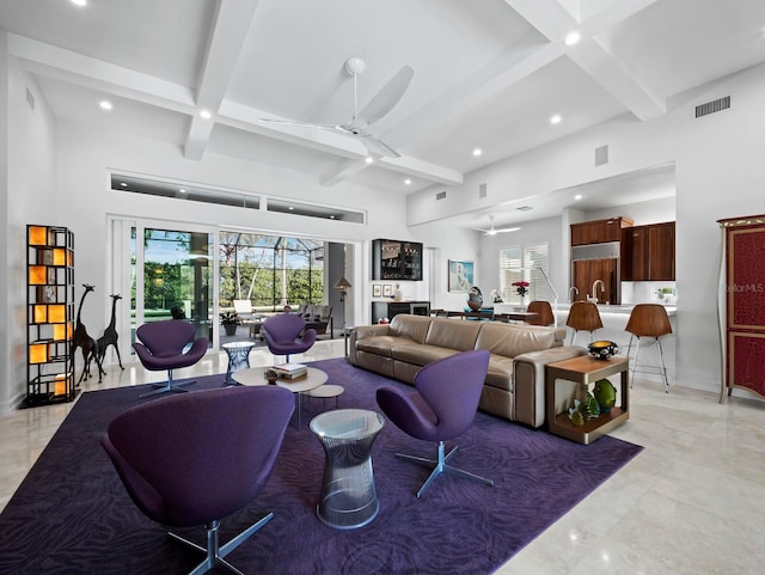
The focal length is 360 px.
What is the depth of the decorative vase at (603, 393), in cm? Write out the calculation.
Endpoints: (605, 378), (604, 413)
Actual size ≈ 31.3 cm
Apparent size = √((605 - 604)² + (413 - 378)²) = 35 px
Depth = focal length · actual size / apparent size = 360 · 31.3 / 35 = 321.9 cm
